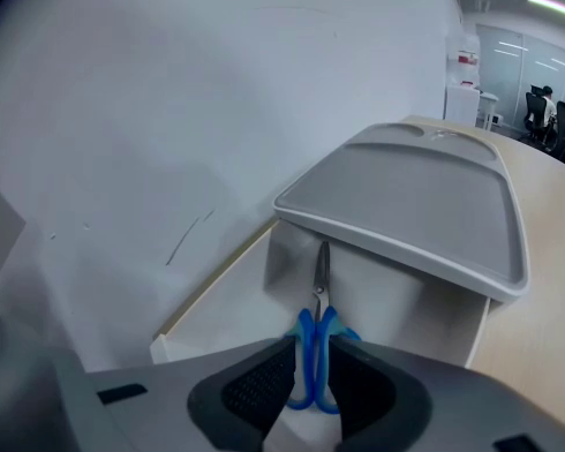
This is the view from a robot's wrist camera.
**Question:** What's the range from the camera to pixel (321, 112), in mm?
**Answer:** About 294 mm.

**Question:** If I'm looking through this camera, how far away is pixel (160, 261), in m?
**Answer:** 0.210 m.

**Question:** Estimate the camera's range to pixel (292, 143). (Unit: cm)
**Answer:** Around 28.3 cm.

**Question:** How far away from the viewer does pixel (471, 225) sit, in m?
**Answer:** That's 0.071 m.

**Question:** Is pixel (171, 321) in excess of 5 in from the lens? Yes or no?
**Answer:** Yes.

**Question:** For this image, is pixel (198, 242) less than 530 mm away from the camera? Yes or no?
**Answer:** Yes.

